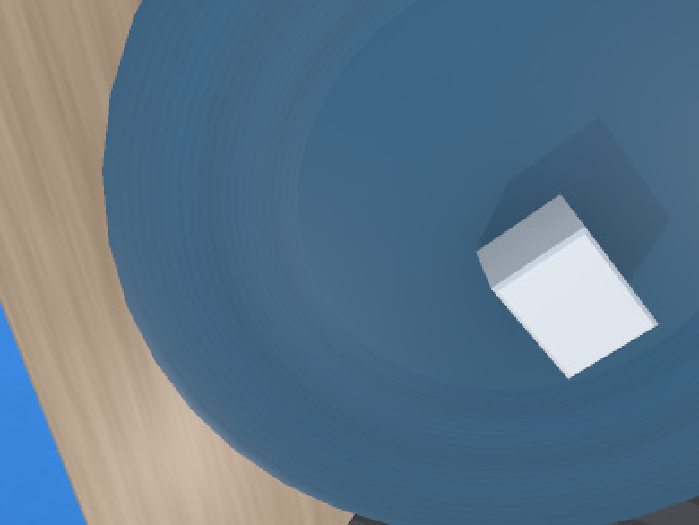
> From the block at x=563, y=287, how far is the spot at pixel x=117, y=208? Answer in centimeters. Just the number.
11.1
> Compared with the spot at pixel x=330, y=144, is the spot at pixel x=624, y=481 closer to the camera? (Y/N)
N
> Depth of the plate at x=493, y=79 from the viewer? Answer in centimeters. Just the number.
16.7
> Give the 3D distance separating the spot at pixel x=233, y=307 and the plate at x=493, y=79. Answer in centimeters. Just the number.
9.0
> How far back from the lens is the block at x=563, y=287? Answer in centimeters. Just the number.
17.3
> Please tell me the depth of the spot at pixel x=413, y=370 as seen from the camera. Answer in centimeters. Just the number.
21.0
